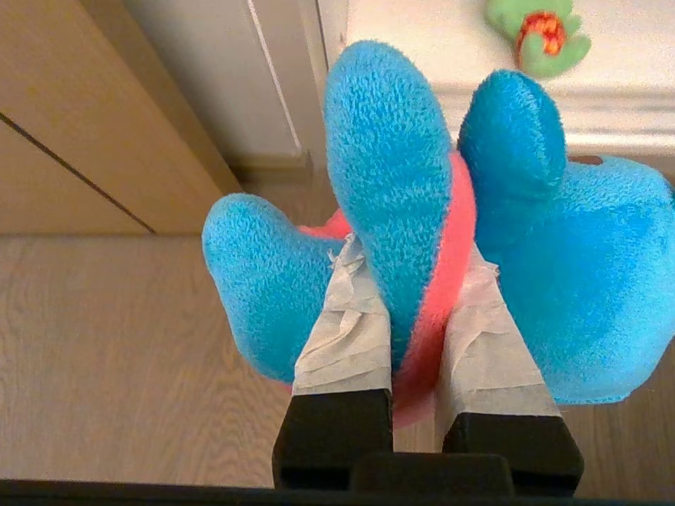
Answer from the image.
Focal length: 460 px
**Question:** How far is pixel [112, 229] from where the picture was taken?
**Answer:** 71.0cm

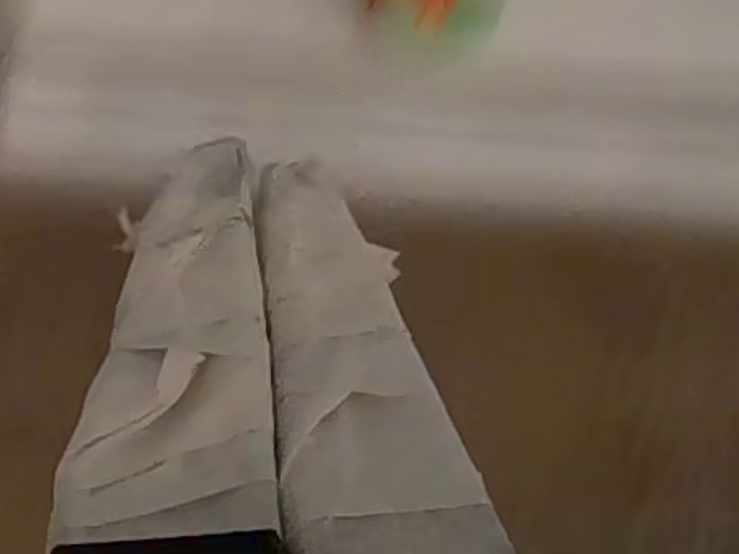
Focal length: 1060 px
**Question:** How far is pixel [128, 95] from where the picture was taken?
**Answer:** 80.1cm

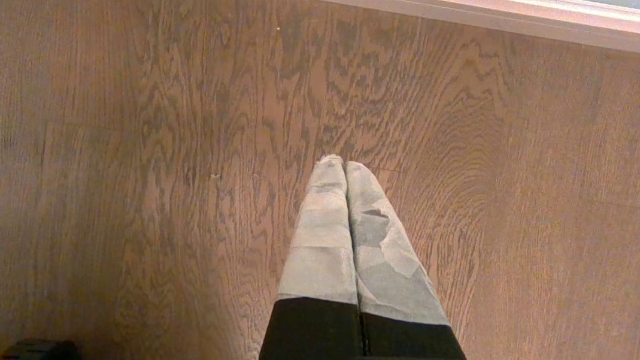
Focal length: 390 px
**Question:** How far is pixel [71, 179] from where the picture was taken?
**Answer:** 52.4cm

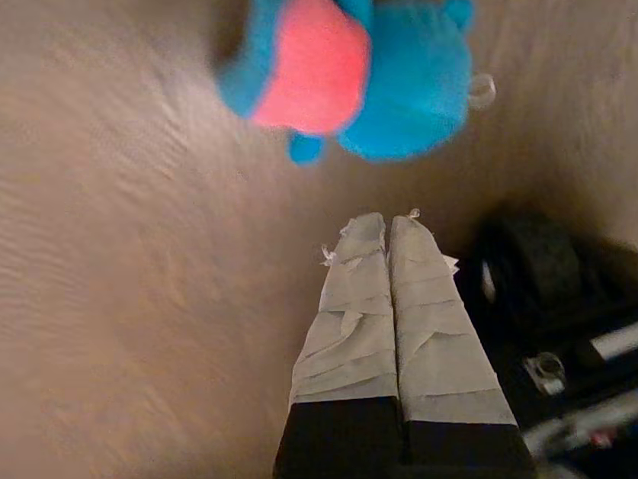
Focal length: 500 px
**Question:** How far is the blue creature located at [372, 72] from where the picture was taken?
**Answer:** 31.1cm

